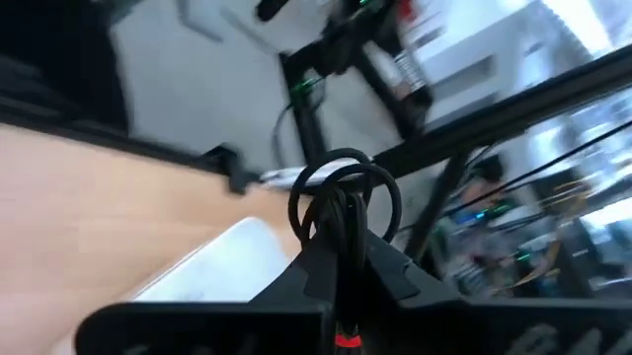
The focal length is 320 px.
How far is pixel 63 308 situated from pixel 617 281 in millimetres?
4958

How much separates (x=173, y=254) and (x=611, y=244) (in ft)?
16.010

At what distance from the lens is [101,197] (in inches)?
9.18

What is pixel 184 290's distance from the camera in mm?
249

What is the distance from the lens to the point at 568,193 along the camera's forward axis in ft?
12.869

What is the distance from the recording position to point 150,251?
0.249 metres

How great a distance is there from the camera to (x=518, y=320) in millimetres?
35

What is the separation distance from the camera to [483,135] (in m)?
0.377

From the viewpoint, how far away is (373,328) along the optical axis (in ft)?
0.251

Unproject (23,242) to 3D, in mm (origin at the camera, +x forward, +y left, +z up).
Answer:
(187, 172, -37)

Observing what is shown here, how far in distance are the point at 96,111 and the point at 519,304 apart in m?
0.304

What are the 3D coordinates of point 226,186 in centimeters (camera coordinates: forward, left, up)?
(34.8, 9.6, -0.8)

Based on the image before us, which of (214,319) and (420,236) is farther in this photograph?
(420,236)

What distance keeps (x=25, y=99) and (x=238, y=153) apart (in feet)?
0.644

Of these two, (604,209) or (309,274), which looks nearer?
(309,274)

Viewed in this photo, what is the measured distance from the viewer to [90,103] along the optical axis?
252 mm

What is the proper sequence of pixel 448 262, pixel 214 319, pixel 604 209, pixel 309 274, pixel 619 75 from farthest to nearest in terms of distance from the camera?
pixel 604 209, pixel 448 262, pixel 619 75, pixel 309 274, pixel 214 319
